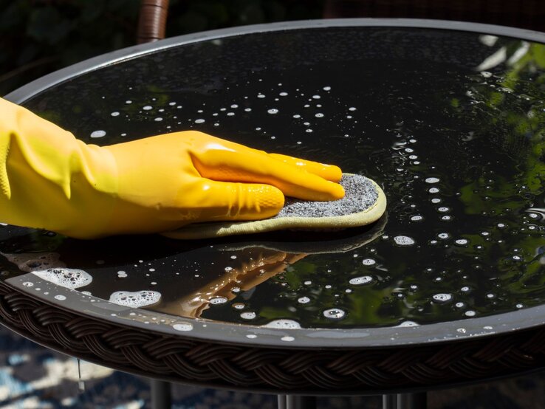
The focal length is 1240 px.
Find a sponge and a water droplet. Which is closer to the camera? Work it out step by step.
Sponge: pixel (304, 213), depth ≈ 99.2 cm
Water droplet: pixel (283, 324), depth ≈ 86.8 cm
Comparison: 86.8 < 99.2
Answer: water droplet
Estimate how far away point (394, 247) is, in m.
0.963
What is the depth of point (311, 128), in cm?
119.0
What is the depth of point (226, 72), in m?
1.355
